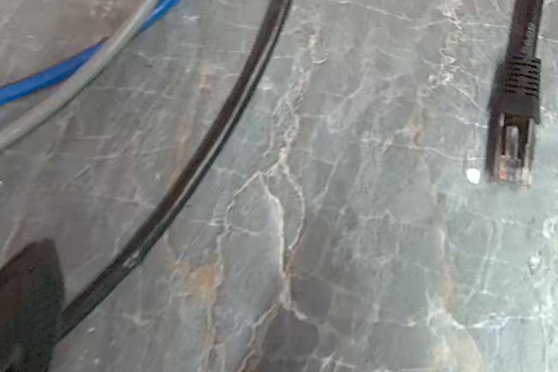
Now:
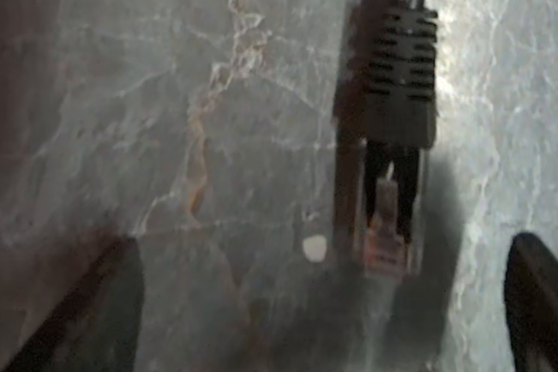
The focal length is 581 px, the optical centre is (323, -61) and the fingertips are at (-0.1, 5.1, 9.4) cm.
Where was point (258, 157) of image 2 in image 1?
[448, 123]
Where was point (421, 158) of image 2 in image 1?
[531, 127]
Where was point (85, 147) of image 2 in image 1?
[369, 98]
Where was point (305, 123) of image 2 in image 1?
[472, 113]
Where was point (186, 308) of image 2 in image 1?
[406, 186]
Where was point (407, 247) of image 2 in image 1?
[522, 168]
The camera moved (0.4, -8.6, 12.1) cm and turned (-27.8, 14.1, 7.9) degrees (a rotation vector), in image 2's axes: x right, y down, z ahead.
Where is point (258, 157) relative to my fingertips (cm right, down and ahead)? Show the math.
Same point in image 1: (448, 123)
Lens distortion: small
With the camera's turn undone = (448, 123) rotated by (27.8, -14.1, -7.9) degrees = (303, -175)
Shift in y = -175 - 157 = -332 px
Pixels from centre = -175 - (-61) = -114 px
Depth = (focal length · move down - pixels from centre · move ahead) / shift = (581 · (-8.6) - (-114) · 12.1) / (-332) = (-4996.6 - (-1379.4)) / (-332) = -3617.2 / (-332) = 10.9 cm
Right of the camera ≈ -1.2 cm
Down from the camera ≈ 3.8 cm
From the fingertips = (right, down, depth) - fingertips = (-1.2, 3.8, 10.9) - (-0.1, 5.1, 9.4) = (-1.1, -1.3, 1.5) cm
Between the fingers? no
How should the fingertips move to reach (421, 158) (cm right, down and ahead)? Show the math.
Same point in image 1: (531, 127)
Lens distortion: small
With the camera's turn undone = (531, 127) rotated by (27.8, -14.1, -7.9) degrees = (378, -183)
Shift in y = -183 - 158 = -341 px
Pixels from centre = -183 - (-61) = -122 px
Depth = (focal length · move down - pixels from centre · move ahead) / shift = (581 · (-8.6) - (-122) · 12.1) / (-341) = (-4996.6 - (-1476.2)) / (-341) = -3520.4 / (-341) = 10.3 cm
Right of the camera ≈ 1.7 cm
Down from the camera ≈ 3.6 cm
From the fingertips = (right, down, depth) - fingertips = (1.7, 3.6, 10.3) - (-0.1, 5.1, 9.4) = (1.8, -1.5, 0.9) cm
Between the fingers? maybe
